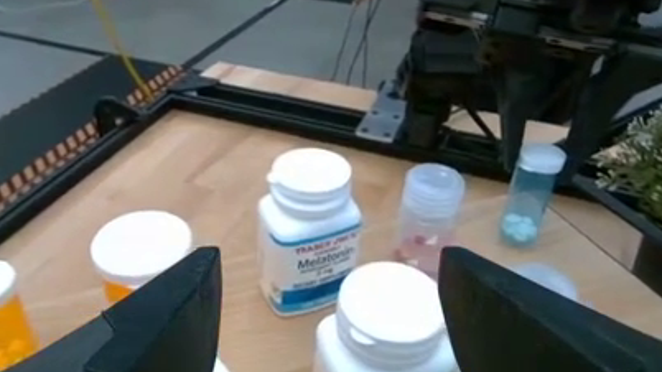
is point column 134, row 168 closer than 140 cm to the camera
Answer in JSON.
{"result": true}
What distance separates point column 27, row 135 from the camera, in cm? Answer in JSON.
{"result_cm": 225.3}
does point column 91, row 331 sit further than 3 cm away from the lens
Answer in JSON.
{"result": true}
